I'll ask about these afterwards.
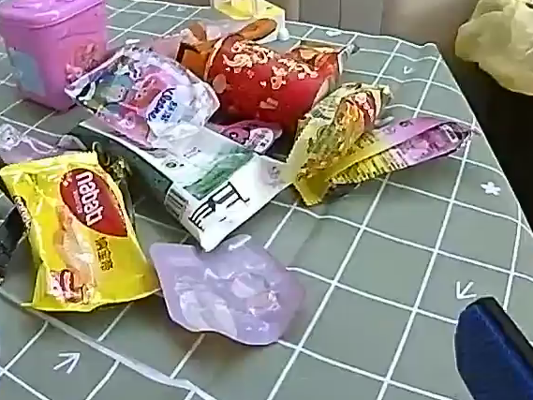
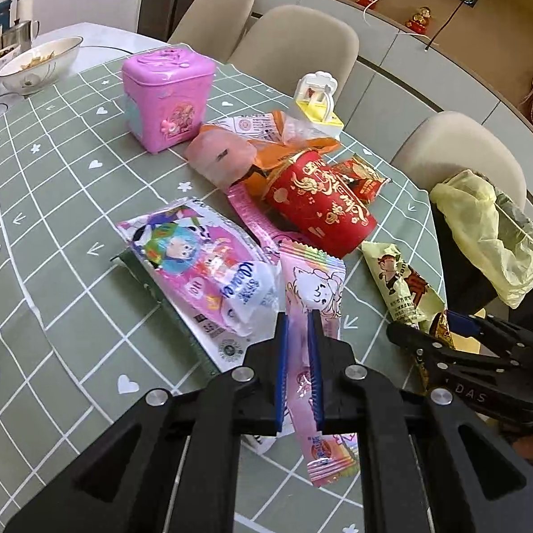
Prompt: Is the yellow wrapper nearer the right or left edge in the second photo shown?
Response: Right

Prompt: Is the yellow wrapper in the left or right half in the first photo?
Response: Left

